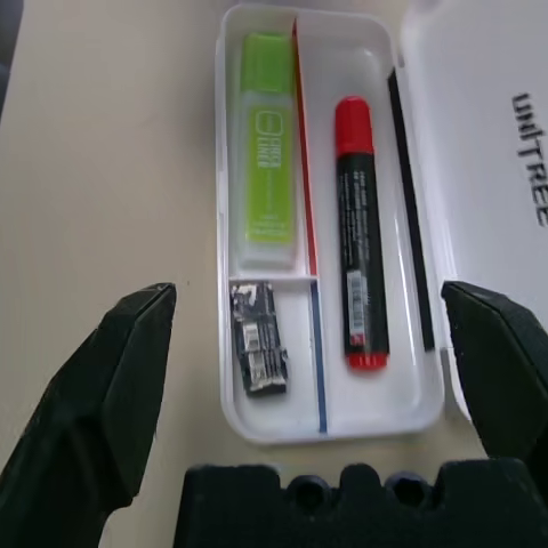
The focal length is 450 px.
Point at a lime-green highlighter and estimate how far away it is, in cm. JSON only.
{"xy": [264, 182], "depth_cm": 19.2}
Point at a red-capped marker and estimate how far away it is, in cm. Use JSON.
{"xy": [361, 244], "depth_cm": 18.8}
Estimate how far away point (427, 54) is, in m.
0.21
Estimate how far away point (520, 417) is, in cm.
8.4
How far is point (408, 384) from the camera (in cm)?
18.5
